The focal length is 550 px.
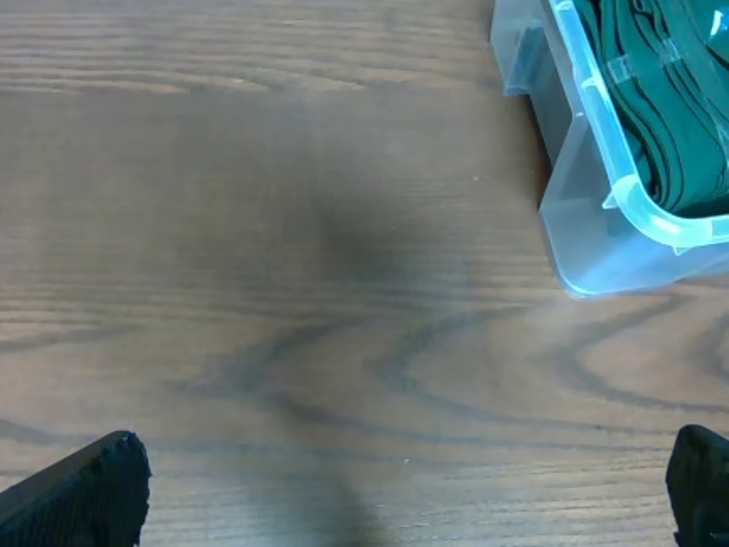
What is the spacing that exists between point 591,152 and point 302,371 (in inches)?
8.15

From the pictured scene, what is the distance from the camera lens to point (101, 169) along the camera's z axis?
38.9cm

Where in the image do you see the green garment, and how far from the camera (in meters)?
(713, 76), 0.268 meters

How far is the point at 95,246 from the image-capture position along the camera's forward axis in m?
0.368

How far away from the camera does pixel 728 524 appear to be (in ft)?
0.252

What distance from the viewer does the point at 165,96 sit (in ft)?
1.355

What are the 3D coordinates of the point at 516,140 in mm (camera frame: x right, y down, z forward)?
(114, -100, 404)

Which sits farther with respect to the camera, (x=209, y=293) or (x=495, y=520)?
(x=209, y=293)

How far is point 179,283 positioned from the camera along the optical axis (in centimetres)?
35.9

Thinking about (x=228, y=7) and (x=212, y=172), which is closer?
(x=212, y=172)

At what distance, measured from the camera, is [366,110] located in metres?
0.411

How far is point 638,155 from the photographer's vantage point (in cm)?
26.6

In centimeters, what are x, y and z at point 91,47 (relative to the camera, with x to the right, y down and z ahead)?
(-21.0, -17.4, 42.8)

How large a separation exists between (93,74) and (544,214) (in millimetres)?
348

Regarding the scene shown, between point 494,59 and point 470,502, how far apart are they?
12.97 inches

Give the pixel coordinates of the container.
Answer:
(593,212)

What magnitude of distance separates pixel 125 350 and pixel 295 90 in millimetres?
222

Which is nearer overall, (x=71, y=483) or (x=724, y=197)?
(x=71, y=483)

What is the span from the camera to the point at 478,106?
414mm
